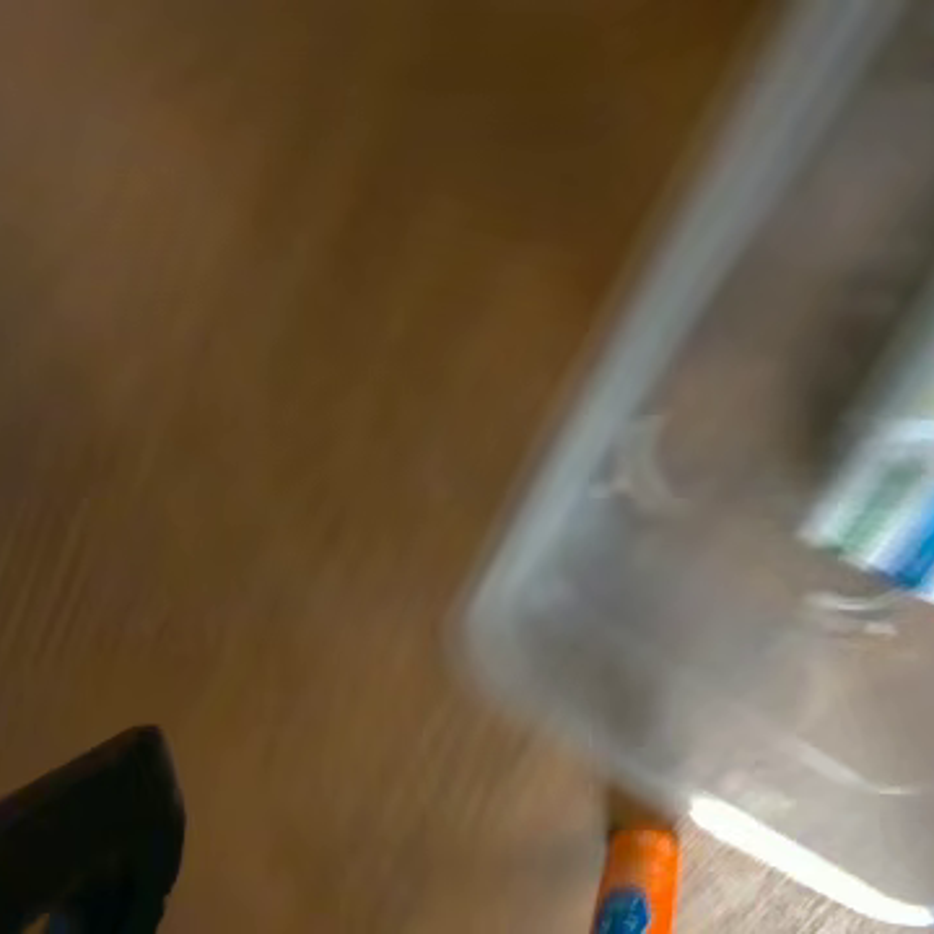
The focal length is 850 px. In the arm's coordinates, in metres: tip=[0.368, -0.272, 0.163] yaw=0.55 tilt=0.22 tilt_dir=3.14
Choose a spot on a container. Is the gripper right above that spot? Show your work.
Container: at (787, 709)
Going straight down, the gripper lands at: (697, 394)
Error right in the image ~ 0.037 m
Error up in the image ~ -0.110 m
Image right, in the arm's axes = (cos(yaw), sin(yaw)) = (cos(0.55), sin(0.55)) = (0.853, 0.523)
Image up, in the arm's axes = (-sin(yaw), cos(yaw)) = (-0.523, 0.853)
Move = error right * image right + error up * image up = 0.037 * (0.853, 0.523) + (-0.110) * (-0.523, 0.853) = (0.089, -0.074) m
Goal = tip + move = (0.368, -0.272) + (0.089, -0.074) = (0.457, -0.346) m
Length of the move = sqrt(0.089**2 + (-0.074)**2) = 0.116 m
Lined up (within 0.02 m)? 0.116 >= 0.02, so no
